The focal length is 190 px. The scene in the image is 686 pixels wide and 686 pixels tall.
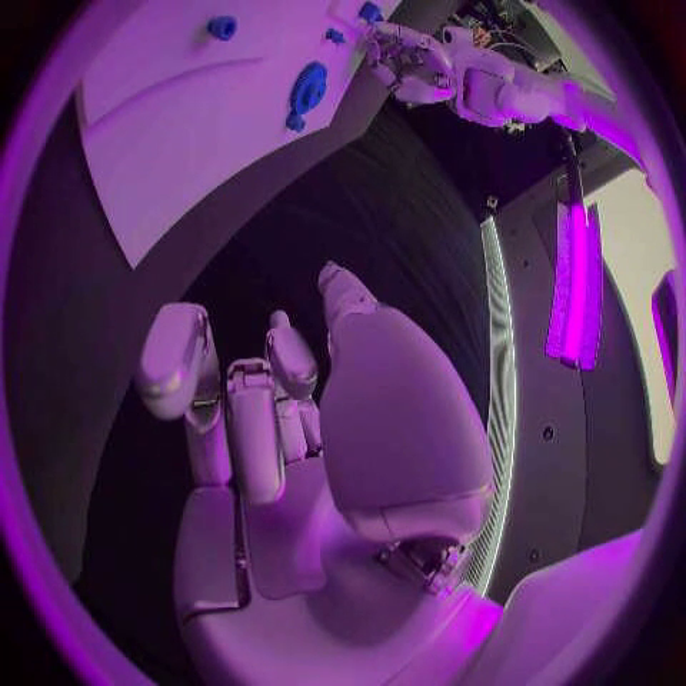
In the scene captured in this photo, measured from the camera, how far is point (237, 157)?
0.525 feet

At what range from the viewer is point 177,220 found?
133 millimetres

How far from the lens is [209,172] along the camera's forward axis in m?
0.134

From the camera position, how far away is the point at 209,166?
0.421 feet
